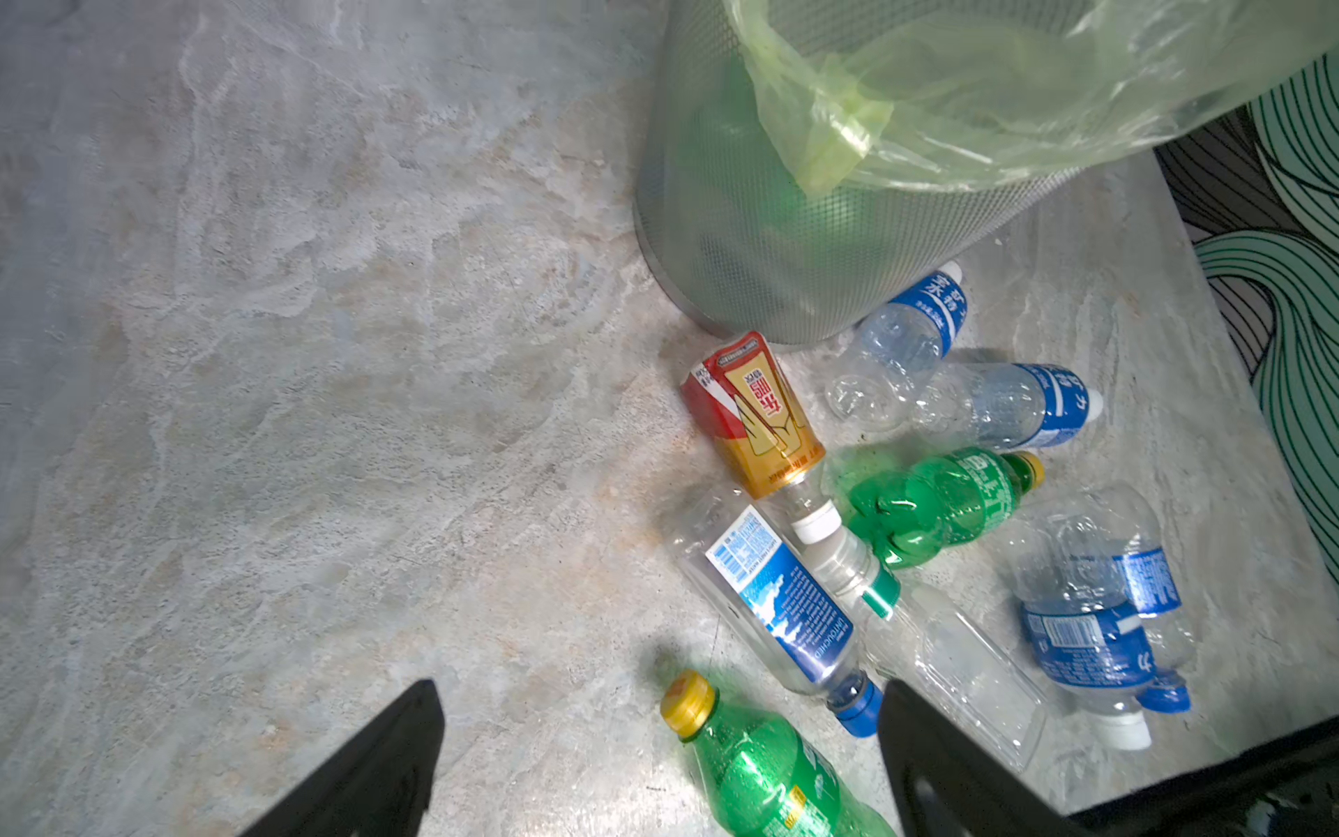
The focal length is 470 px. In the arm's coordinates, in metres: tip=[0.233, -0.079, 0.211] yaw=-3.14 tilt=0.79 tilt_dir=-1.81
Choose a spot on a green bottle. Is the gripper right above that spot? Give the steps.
Green bottle: at (918, 510)
Where the gripper would land: (573, 625)
Gap right in the image ≈ 0.214 m
Gap up in the image ≈ 0.065 m
Image right, in the arm's axes = (cos(yaw), sin(yaw)) = (cos(-3.14), sin(-3.14)) = (-1.000, -0.002)
Image up, in the arm's axes = (-sin(yaw), cos(yaw)) = (0.002, -1.000)
Move = gap right × image right + gap up × image up = 0.214 × (-1.000, -0.002) + 0.065 × (0.002, -1.000) = (-0.214, -0.065) m
Target = tip + move = (0.233, -0.079) + (-0.214, -0.065) = (0.019, -0.144) m
Length of the move = √((-0.214)² + (-0.065)²) = 0.224 m
Lined up (within 0.02 m)? 0.224 ≥ 0.02, so no
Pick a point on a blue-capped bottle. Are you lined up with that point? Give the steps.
Blue-capped bottle: at (732, 553)
Where the gripper would land: (573, 625)
Gap right in the image ≈ 0.083 m
Gap up in the image ≈ 0.038 m
Image right, in the arm's axes = (cos(yaw), sin(yaw)) = (cos(-3.14), sin(-3.14)) = (-1.000, -0.002)
Image up, in the arm's axes = (-sin(yaw), cos(yaw)) = (0.002, -1.000)
Move = gap right × image right + gap up × image up = 0.083 × (-1.000, -0.002) + 0.038 × (0.002, -1.000) = (-0.083, -0.038) m
Target = tip + move = (0.233, -0.079) + (-0.083, -0.038) = (0.150, -0.117) m
Length of the move = √((-0.083)² + (-0.038)²) = 0.091 m
Lined up (within 0.02 m)? 0.091 ≥ 0.02, so no
